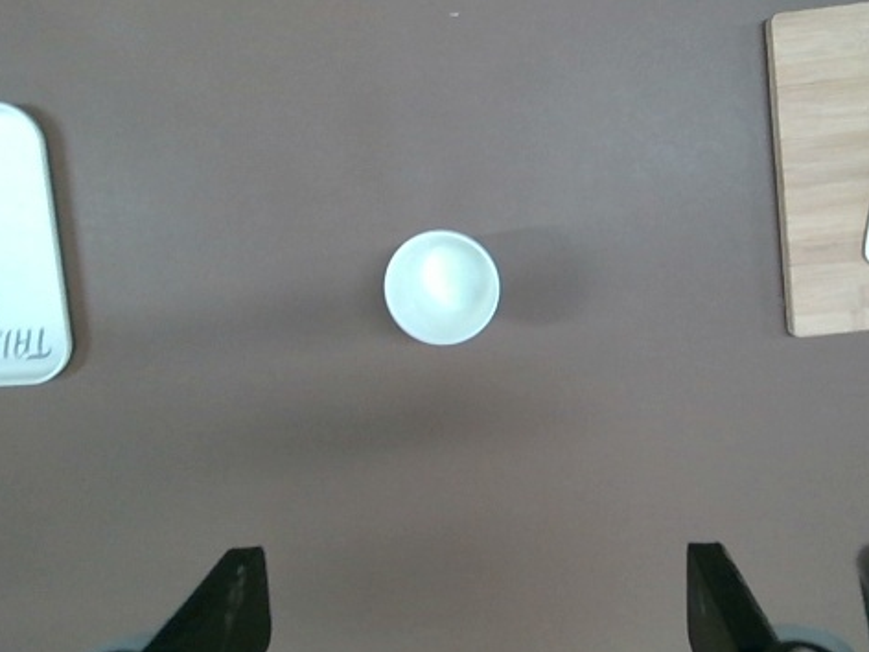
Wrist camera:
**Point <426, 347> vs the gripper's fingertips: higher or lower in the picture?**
Higher

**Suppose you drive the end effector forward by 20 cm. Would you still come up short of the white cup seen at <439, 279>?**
Yes

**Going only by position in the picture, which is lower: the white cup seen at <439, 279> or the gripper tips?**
The gripper tips

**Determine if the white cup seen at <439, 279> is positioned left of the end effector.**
Yes

